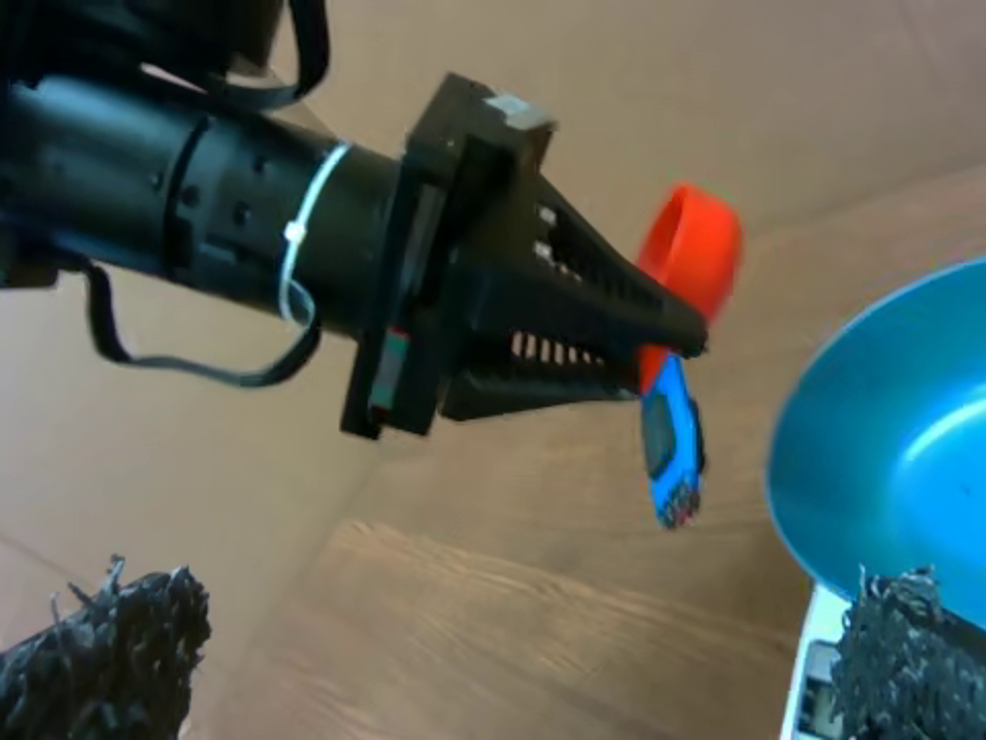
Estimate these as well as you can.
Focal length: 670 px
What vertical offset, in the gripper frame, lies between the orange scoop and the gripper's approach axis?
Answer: Up 1.0 cm.
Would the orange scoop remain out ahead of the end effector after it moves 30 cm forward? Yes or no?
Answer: No.
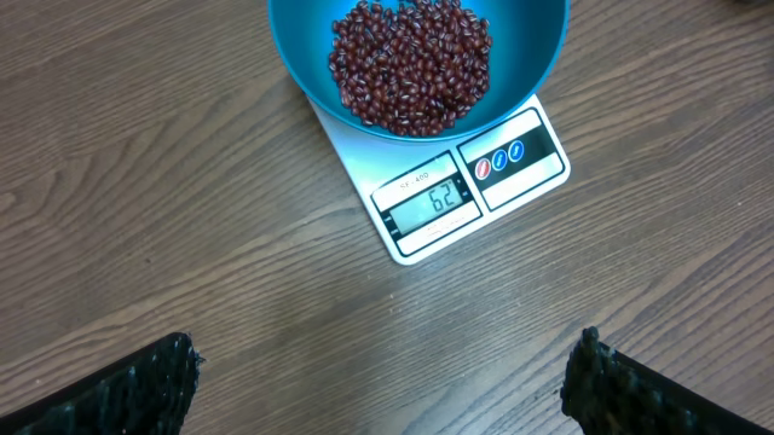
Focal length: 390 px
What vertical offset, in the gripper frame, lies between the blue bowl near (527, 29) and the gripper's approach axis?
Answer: Up 7.1 cm.
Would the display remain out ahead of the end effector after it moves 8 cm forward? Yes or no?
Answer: Yes.
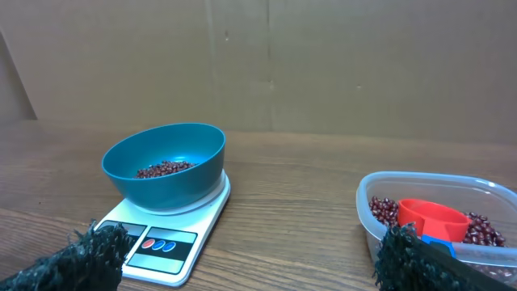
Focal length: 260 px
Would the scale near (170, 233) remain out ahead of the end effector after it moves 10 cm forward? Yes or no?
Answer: Yes.
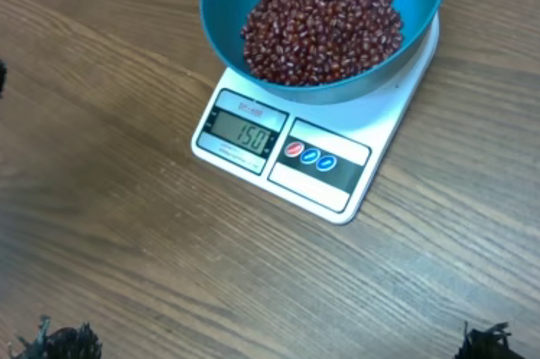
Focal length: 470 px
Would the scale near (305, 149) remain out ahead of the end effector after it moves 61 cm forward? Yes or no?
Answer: No.
